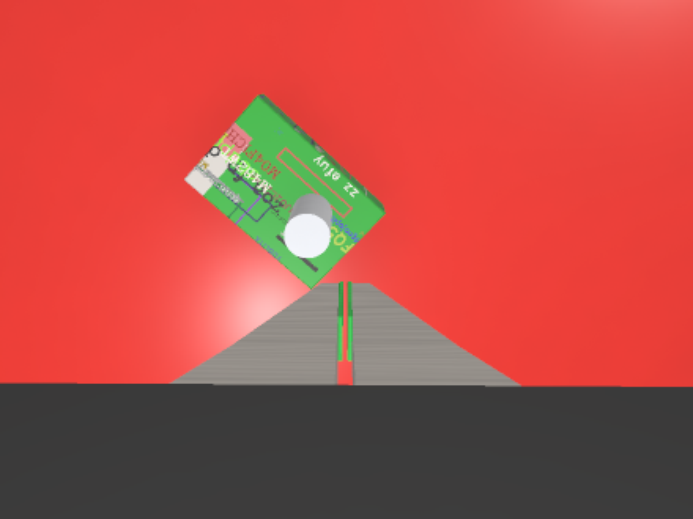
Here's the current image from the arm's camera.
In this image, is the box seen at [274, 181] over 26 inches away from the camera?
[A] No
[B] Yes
[A] No
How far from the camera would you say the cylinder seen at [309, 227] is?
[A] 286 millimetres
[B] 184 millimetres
[A] 286 millimetres
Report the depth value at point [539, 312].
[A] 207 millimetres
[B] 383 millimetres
[B] 383 millimetres
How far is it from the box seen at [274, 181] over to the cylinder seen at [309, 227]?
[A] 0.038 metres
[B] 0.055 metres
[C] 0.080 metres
[B] 0.055 metres
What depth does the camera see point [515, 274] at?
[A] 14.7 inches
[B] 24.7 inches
[A] 14.7 inches
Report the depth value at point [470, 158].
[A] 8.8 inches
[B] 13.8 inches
[B] 13.8 inches
